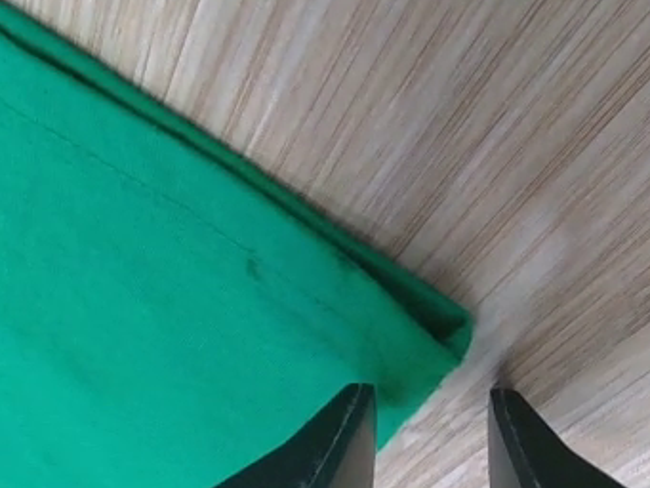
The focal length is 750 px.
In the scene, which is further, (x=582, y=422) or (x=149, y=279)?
(x=149, y=279)

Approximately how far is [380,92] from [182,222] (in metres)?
0.054

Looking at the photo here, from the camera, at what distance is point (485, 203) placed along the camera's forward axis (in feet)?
0.398

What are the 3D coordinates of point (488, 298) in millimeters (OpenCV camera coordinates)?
(30, 10, 132)

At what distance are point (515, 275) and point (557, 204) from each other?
17mm

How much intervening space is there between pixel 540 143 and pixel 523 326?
0.037 metres

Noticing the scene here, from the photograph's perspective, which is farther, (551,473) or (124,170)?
(124,170)

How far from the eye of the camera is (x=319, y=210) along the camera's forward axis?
13.8 cm

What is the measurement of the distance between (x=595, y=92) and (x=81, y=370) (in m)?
0.153

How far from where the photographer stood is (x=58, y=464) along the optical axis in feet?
0.802

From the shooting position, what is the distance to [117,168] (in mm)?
151

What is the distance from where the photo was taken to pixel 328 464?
0.097 metres

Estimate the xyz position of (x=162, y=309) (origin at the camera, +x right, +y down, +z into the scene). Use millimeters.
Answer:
(-36, 15, 174)

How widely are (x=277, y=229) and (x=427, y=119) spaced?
0.038 m

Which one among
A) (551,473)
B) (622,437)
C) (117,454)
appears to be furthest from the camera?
(117,454)

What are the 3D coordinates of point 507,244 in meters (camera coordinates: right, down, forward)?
(0.031, 0.000, 0.124)

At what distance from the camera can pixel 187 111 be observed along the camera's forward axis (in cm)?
13.9

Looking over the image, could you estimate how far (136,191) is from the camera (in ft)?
0.502

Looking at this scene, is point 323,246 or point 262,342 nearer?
point 323,246

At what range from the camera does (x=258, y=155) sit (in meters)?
0.137

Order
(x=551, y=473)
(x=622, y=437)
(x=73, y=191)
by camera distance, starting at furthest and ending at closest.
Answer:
(x=73, y=191) > (x=622, y=437) > (x=551, y=473)

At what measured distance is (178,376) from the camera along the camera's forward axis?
0.187 m
